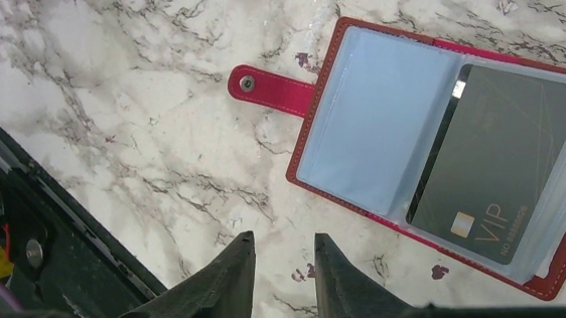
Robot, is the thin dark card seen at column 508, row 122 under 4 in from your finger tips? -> no
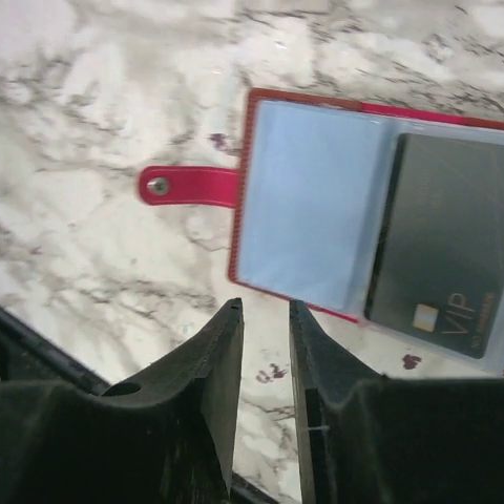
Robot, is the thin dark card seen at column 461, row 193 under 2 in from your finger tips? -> no
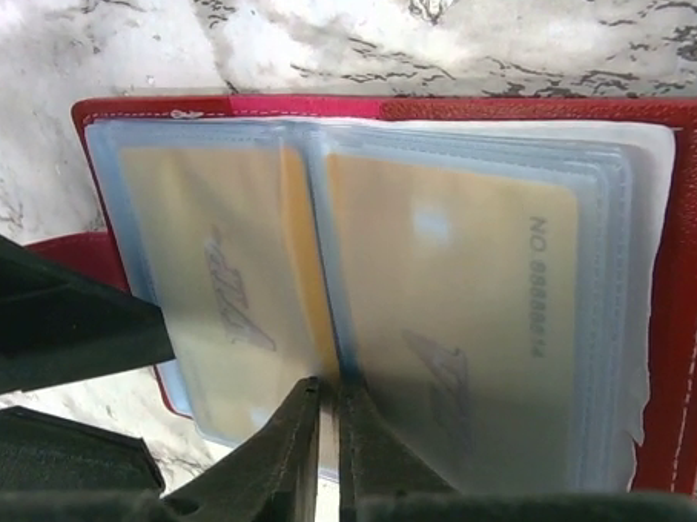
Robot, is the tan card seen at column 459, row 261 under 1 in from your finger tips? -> no
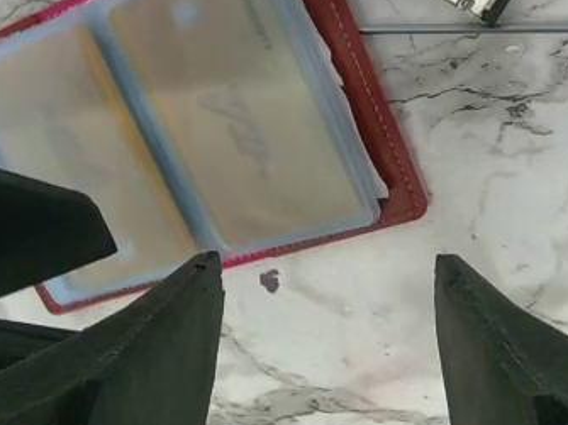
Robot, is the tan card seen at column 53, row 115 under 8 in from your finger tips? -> yes
